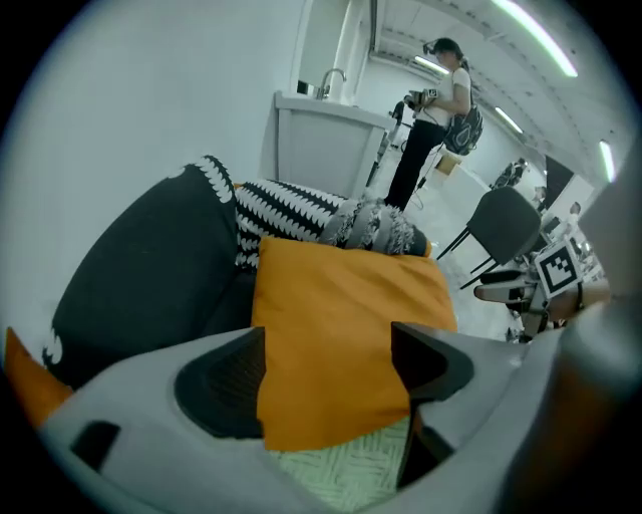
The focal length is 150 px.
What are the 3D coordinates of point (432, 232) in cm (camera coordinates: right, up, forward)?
(117.5, 25.0, 142.5)

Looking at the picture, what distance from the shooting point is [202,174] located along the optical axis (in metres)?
0.261

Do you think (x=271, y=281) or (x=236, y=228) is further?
(x=236, y=228)

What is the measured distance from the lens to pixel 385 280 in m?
0.266

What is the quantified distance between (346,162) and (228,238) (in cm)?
58.5

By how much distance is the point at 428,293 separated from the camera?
0.876ft

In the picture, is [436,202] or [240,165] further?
[436,202]

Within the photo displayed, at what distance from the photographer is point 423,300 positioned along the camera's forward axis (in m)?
0.249

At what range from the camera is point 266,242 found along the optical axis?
0.977 feet

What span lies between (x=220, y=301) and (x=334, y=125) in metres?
0.744

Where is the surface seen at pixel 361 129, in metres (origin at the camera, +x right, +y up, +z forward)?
(0.152, 0.513, 0.499)

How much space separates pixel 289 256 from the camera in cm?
27.2

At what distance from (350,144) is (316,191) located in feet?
1.240

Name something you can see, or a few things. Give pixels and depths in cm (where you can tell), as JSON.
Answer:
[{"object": "person", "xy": [431, 111]}, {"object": "white sink cabinet", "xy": [321, 132], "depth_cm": 53.7}]

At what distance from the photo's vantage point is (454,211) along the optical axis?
6.174 feet

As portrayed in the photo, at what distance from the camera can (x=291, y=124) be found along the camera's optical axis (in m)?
0.526

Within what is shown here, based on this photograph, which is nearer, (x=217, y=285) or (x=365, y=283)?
(x=365, y=283)

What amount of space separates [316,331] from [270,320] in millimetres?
70
